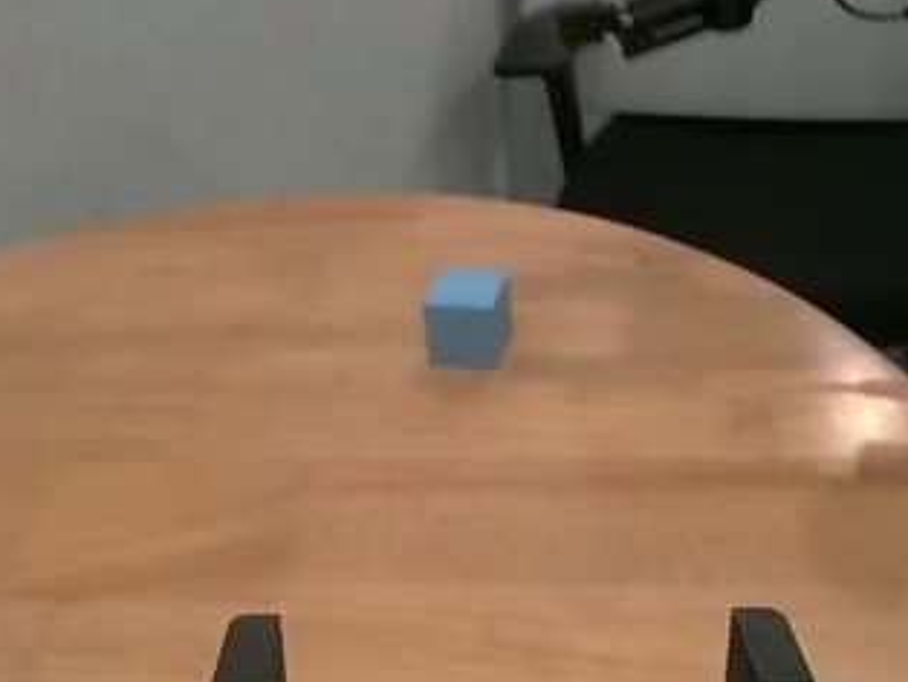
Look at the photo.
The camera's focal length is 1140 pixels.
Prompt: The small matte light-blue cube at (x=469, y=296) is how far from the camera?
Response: roughly 461 mm

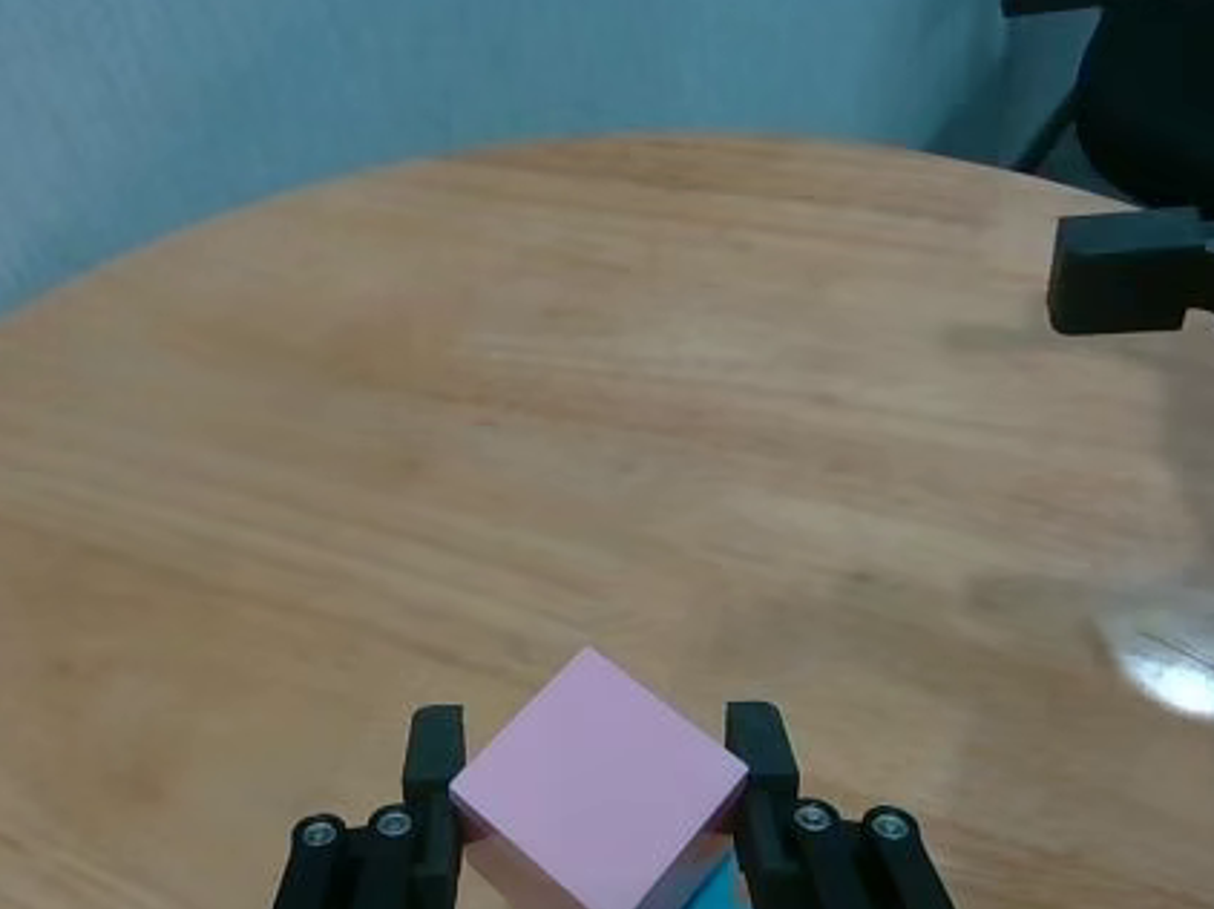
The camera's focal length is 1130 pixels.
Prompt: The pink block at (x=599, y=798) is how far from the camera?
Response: roughly 146 mm

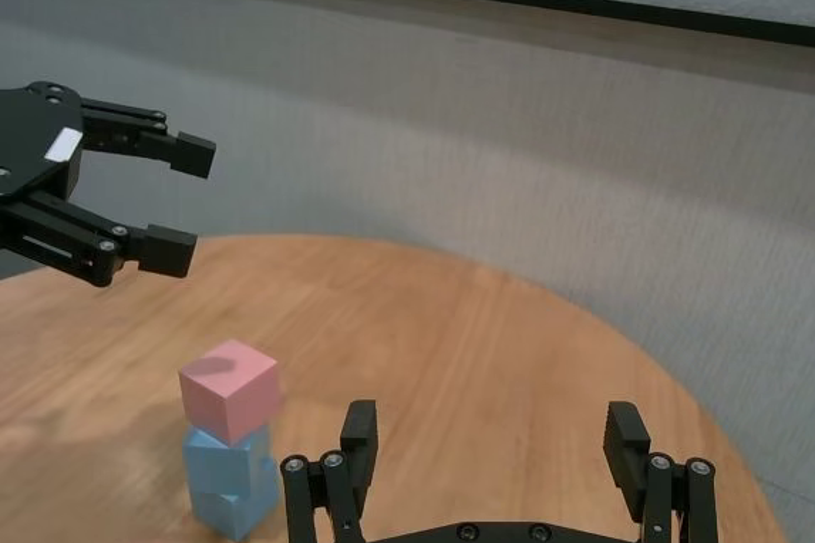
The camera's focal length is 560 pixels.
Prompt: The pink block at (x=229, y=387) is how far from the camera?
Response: roughly 234 mm

